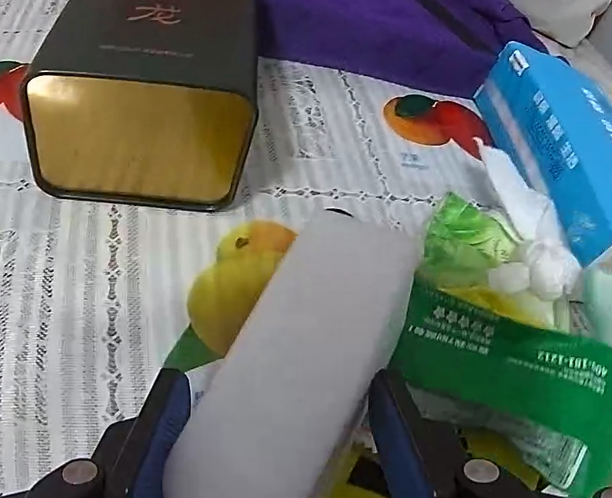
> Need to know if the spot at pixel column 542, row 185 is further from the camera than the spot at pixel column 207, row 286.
Yes
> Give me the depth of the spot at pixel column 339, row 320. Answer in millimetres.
106
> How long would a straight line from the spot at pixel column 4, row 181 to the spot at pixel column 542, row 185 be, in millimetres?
262
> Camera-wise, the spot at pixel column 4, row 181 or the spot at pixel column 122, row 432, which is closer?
spot at pixel column 122, row 432
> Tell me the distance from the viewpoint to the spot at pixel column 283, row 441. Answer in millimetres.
88
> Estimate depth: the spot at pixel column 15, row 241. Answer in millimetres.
154
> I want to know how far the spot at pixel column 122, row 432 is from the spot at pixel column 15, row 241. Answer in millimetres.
110
